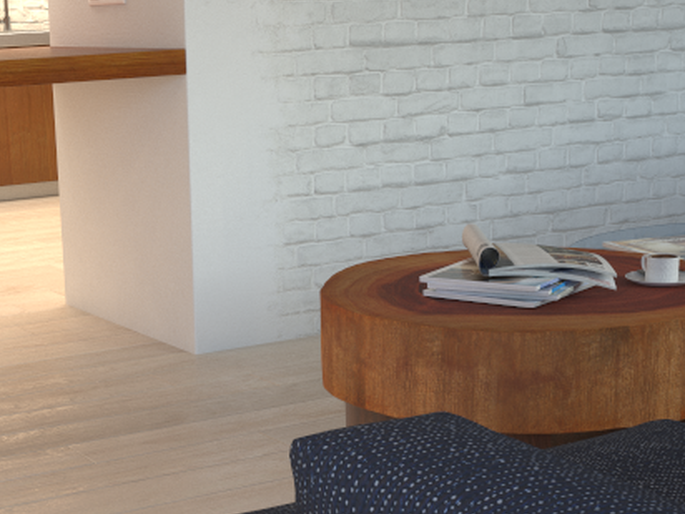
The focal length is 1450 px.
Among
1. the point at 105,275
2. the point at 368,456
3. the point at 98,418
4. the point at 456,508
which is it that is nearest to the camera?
the point at 456,508

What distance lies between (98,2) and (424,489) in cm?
370

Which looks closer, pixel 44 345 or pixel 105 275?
pixel 44 345

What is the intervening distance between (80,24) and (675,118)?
215 cm

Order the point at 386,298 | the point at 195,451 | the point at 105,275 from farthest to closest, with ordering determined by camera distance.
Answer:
the point at 105,275 → the point at 195,451 → the point at 386,298

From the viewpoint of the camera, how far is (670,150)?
5.52 metres

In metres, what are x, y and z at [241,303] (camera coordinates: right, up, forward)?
(-0.32, -0.15, 4.57)

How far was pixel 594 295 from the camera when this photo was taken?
10.1 ft

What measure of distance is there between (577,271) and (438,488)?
5.90ft

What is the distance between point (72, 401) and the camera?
397 cm

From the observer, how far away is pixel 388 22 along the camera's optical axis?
4.74m

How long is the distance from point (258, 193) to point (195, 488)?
1.50 meters

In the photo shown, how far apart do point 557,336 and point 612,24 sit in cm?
272

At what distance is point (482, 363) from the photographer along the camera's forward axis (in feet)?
9.15

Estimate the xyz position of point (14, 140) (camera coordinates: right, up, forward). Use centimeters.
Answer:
(-184, 66, 814)

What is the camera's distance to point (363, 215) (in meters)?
4.79

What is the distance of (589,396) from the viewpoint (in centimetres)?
280

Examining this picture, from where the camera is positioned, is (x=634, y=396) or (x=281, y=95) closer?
(x=634, y=396)

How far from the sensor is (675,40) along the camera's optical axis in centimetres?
545

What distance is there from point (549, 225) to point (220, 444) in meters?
2.04

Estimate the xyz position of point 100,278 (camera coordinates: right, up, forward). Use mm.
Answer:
(-839, -71, 5028)

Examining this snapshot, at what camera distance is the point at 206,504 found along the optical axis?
3125 mm

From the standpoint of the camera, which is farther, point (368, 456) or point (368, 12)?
point (368, 12)
